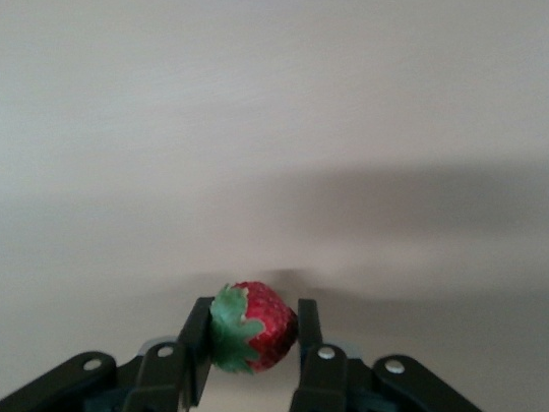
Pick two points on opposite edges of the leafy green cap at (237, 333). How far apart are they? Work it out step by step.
Physical size ≈ 2.8 cm
Edge pixels: (237, 288), (237, 371)
Size in pixels = 371 - 288 = 83 px
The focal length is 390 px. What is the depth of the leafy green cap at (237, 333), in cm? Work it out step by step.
Distance from the camera = focal length · physical size / size in pixels = 390 · 2.8 / 83 = 13.2 cm
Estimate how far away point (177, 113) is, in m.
0.173
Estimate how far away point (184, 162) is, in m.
0.175
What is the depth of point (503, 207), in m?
0.159
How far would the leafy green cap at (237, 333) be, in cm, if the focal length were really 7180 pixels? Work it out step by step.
Distance from the camera = focal length · physical size / size in pixels = 7180 · 2.8 / 83 = 242.2 cm
